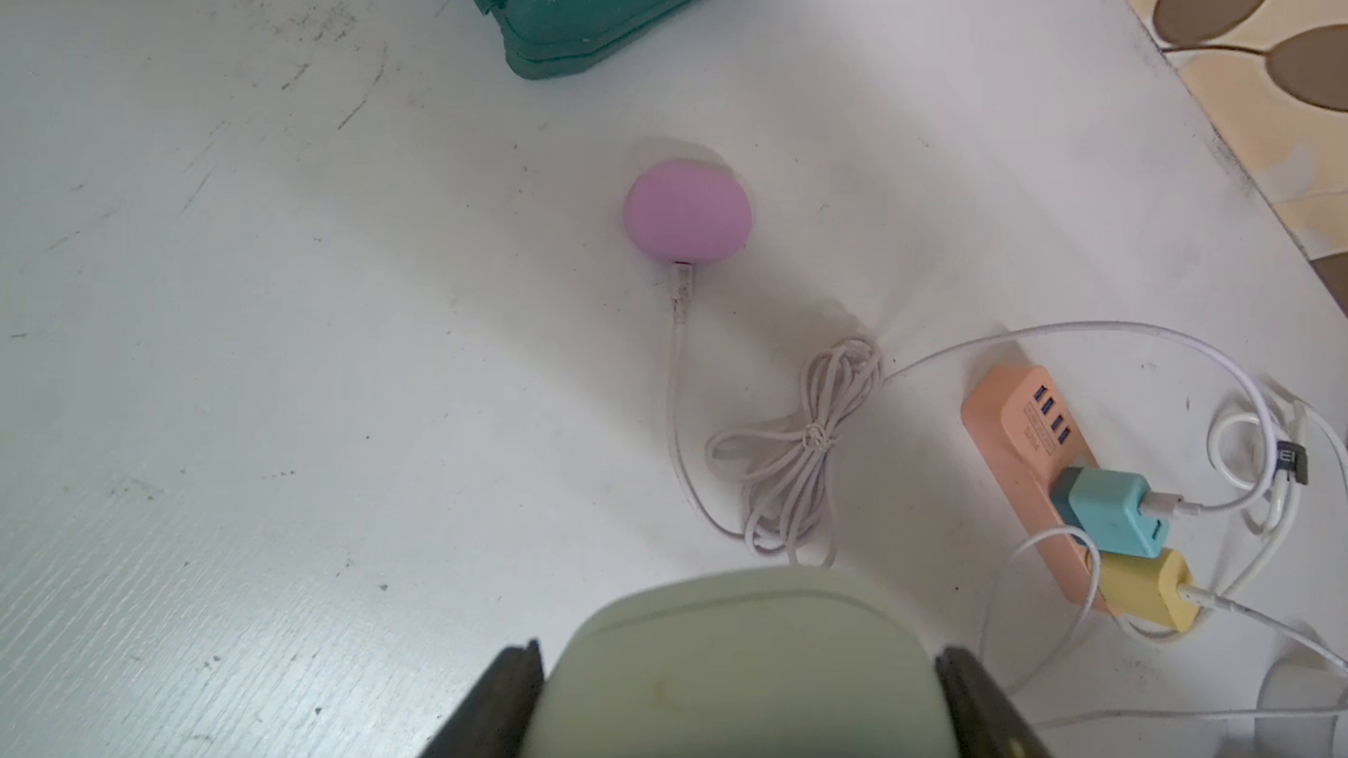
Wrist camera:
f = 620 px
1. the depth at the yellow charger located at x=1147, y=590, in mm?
Around 344 mm.
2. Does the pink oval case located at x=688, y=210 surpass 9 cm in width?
No.
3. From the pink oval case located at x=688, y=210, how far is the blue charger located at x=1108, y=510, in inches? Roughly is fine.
Around 11 in.
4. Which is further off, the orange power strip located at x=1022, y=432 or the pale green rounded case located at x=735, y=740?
The orange power strip.
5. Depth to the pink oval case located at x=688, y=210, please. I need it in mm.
Around 281 mm.
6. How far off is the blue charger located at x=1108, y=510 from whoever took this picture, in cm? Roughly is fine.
Around 33 cm.
